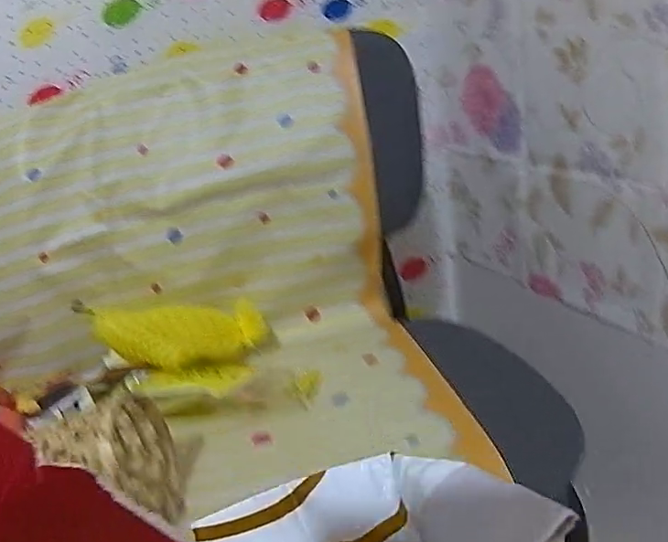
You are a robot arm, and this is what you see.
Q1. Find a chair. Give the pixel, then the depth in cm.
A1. (501, 385), 43.4 cm

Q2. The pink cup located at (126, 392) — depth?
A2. not visible

